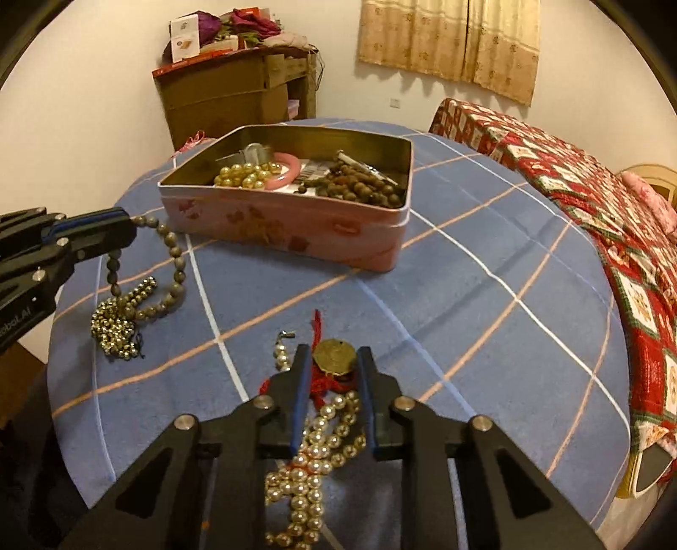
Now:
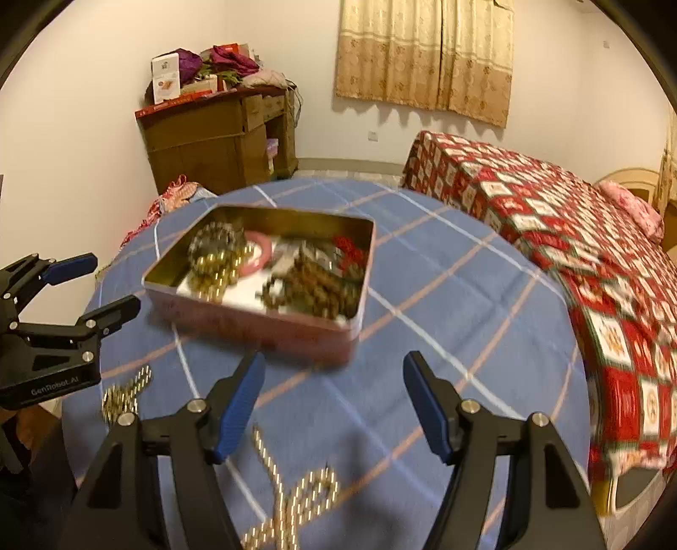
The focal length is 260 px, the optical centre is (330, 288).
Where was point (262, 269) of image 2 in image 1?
[290, 184]
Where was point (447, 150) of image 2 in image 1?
[473, 116]
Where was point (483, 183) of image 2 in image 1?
[510, 146]
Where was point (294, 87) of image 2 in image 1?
[316, 51]
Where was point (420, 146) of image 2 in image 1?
[445, 113]
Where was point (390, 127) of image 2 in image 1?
[413, 95]
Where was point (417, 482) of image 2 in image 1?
[474, 412]
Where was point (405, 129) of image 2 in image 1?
[429, 98]
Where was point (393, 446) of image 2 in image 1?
[445, 366]
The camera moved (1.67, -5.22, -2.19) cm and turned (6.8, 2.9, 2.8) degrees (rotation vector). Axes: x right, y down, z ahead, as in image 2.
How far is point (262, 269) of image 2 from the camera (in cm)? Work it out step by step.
Match in image 1: (290, 184)
Lens distortion: too large to triangulate
Depth by eye ≈ 27.3 cm
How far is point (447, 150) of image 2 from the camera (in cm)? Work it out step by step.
Match in image 1: (473, 116)
Lens distortion: too large to triangulate
Depth by eye ≈ 81.5 cm
